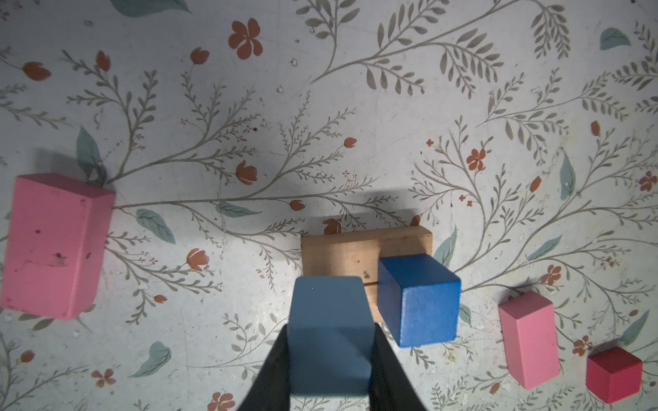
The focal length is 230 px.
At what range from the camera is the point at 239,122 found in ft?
0.391

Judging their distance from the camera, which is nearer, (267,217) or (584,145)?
(267,217)

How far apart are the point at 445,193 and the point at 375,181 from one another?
46 mm

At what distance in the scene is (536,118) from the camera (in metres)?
0.143

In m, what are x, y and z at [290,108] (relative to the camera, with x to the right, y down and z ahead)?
(-0.021, -0.048, 0.121)

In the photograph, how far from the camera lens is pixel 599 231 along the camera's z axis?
0.548 ft

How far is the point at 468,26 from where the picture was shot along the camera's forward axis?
0.414 ft

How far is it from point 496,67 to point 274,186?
0.142 metres

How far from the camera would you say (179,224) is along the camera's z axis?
0.409 feet

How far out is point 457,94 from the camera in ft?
0.435

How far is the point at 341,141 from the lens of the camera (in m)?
0.128

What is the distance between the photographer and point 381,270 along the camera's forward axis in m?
0.124

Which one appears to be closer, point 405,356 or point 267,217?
point 267,217

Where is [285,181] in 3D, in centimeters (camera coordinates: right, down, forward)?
(-2.4, -1.3, 12.8)

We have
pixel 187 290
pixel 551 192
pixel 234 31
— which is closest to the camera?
pixel 234 31

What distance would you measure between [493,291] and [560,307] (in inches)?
2.51

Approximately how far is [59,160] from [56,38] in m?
0.050
